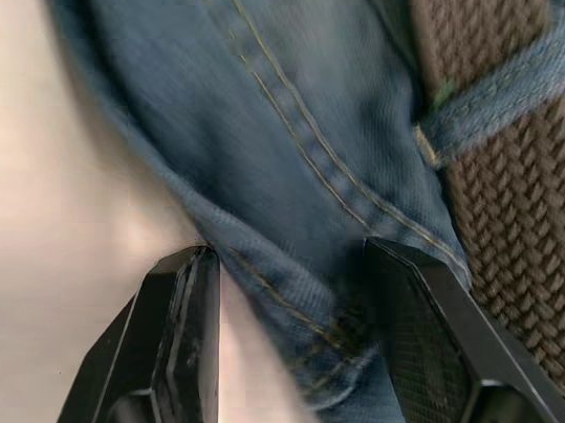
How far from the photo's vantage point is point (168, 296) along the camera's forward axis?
2.65 inches

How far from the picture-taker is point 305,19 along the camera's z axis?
0.362 feet

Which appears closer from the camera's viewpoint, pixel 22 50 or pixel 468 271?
pixel 22 50

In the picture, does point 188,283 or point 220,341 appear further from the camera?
point 220,341

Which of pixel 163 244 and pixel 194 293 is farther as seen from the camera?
pixel 163 244

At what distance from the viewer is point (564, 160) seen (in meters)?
0.106

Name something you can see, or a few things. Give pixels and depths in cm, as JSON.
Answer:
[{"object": "denim hem", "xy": [295, 286], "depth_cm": 8.8}]

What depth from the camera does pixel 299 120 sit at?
0.344 feet

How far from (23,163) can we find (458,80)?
0.365 ft

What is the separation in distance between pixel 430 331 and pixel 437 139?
0.226ft

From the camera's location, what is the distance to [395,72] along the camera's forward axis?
119mm

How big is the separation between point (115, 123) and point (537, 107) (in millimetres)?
102

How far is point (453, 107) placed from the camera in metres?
0.115

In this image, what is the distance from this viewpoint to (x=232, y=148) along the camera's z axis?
0.087 meters

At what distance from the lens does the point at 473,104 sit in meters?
0.113

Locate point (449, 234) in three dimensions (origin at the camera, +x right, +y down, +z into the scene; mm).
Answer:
(45, 6, 115)

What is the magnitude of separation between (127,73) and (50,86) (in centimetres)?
2.0

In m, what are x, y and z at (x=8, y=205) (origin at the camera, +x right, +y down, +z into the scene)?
(-0.055, -0.001, 0.079)
